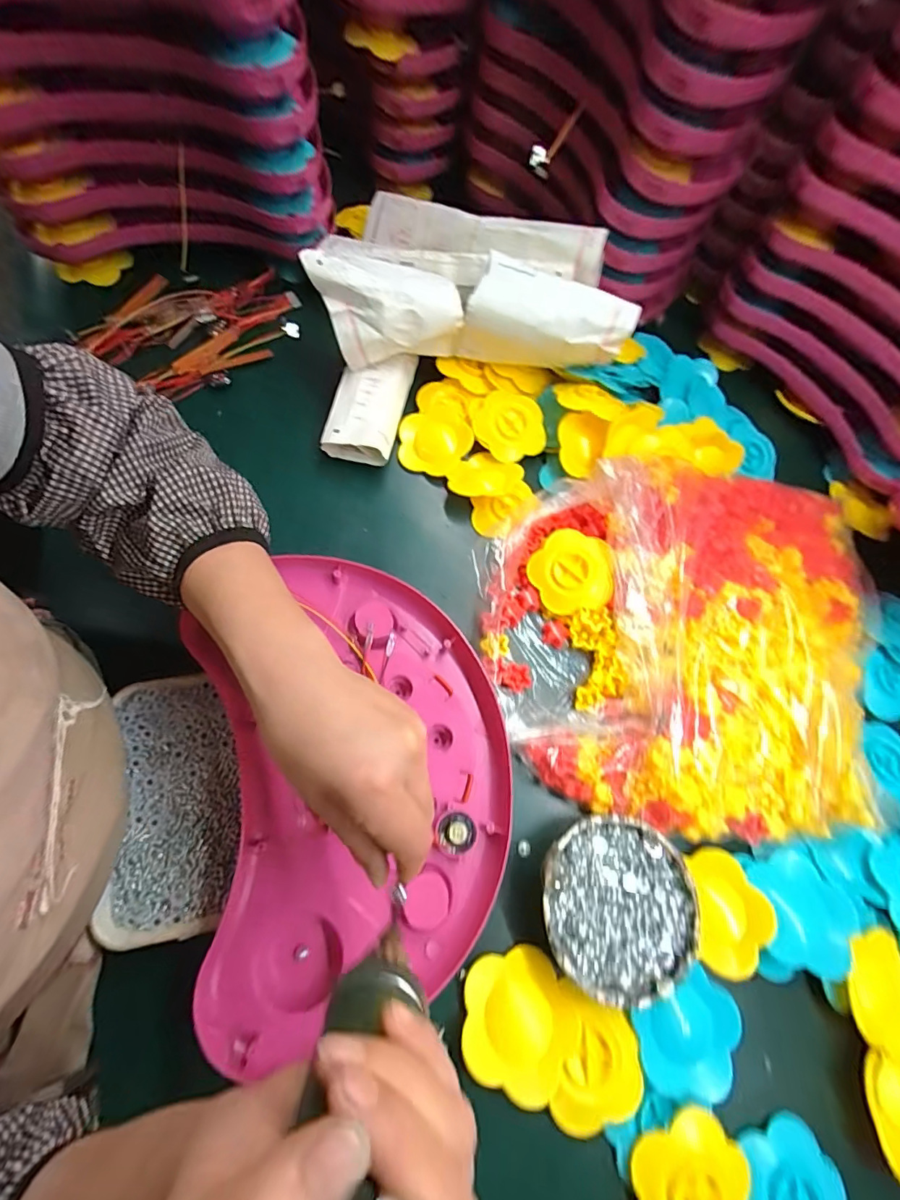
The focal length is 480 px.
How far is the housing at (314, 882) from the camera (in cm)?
36.3
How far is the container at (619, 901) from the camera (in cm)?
35.2
